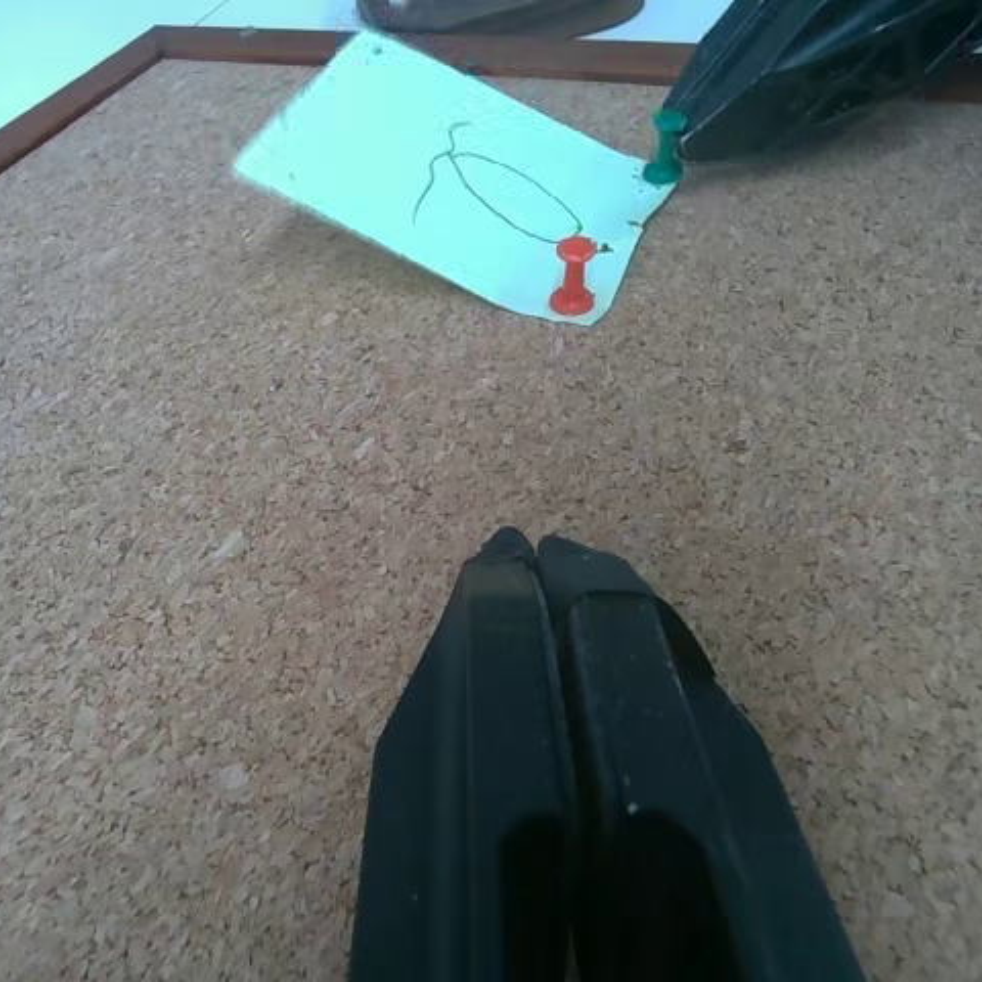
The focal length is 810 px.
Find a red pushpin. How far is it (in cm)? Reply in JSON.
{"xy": [573, 301], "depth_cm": 14.3}
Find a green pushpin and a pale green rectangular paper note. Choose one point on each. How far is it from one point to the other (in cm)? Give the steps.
Green pushpin: at (659, 172), depth ≈ 16.1 cm
Pale green rectangular paper note: at (399, 148), depth ≈ 15.6 cm
Offset across the image ≈ 5.2 cm
Depth offset = 16.1 - 15.6 = 0.5 cm
Total distance = √(offset across the image² + depth offset²) = √(5.2² + 0.5²) = 5.2 cm
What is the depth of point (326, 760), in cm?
9.6
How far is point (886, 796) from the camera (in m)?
0.084
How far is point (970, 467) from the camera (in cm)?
10.9
